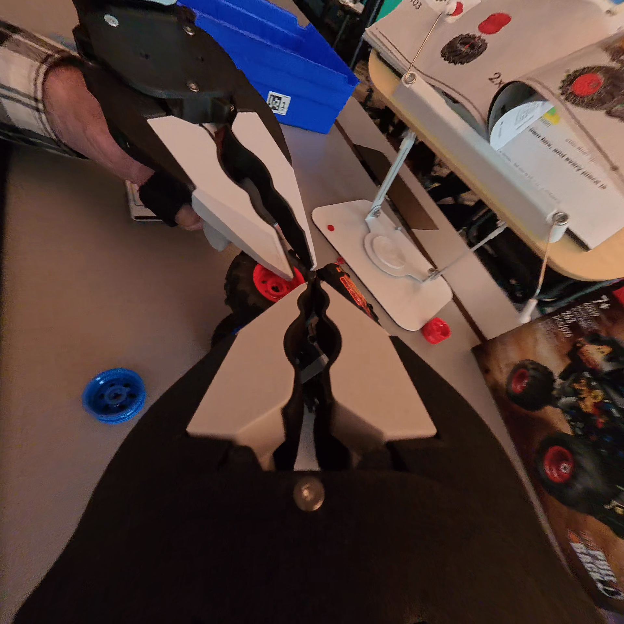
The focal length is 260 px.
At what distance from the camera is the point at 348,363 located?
84 mm

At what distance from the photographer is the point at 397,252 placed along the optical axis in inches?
15.89

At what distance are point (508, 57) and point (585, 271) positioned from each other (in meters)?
0.201

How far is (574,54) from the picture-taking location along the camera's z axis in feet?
0.598

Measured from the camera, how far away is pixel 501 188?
241 millimetres

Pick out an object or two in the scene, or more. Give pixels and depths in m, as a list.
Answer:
- blue wheel [113,395]: 0.170 m
- instruction booklet [540,118]: 0.243 m

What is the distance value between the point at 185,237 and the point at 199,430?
252 millimetres

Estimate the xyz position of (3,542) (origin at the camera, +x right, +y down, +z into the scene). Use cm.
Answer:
(-15.3, 11.4, 12.9)

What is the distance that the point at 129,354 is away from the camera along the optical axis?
194 mm

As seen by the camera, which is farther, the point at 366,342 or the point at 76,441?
the point at 76,441

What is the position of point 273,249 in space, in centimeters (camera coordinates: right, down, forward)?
(-2.1, -3.4, 14.2)

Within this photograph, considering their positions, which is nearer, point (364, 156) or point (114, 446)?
point (114, 446)

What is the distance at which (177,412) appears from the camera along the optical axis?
6.8 cm

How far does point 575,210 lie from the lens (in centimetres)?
22.8

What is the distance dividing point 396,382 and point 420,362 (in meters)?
0.013

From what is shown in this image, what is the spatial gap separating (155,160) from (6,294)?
0.528 ft

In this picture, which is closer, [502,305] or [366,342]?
[366,342]

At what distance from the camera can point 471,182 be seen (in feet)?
0.847
